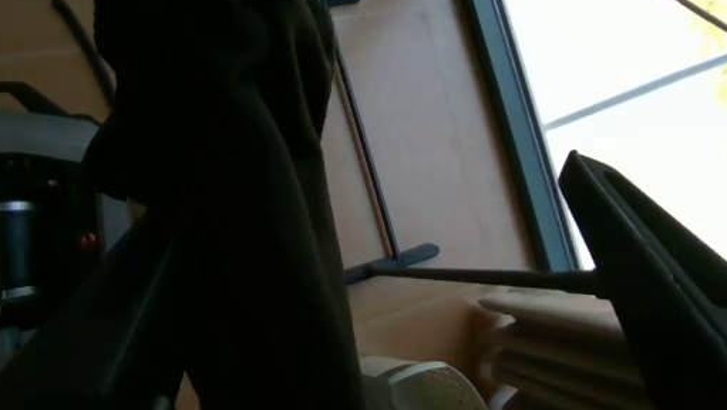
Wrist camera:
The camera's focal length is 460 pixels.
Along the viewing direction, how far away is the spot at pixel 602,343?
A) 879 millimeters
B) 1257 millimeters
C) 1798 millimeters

A) 879 millimeters

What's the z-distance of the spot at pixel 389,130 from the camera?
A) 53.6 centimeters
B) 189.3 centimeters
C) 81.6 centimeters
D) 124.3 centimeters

D) 124.3 centimeters

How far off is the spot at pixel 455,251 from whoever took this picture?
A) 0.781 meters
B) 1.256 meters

B) 1.256 meters

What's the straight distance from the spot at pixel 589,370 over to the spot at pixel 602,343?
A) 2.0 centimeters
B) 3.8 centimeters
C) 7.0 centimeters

C) 7.0 centimeters

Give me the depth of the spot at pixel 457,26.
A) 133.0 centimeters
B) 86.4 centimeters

A) 133.0 centimeters

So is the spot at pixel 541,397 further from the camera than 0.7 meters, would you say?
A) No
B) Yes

B) Yes

